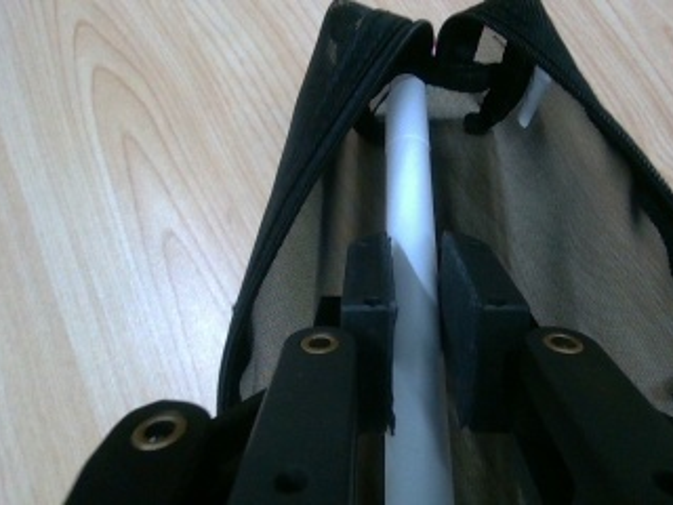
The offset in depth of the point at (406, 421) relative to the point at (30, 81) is -126 mm.
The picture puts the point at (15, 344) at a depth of 174 mm.
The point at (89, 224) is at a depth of 186 mm.
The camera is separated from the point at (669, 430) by 50 mm.
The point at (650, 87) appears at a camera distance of 179 mm.
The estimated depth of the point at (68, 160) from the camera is 196 mm.
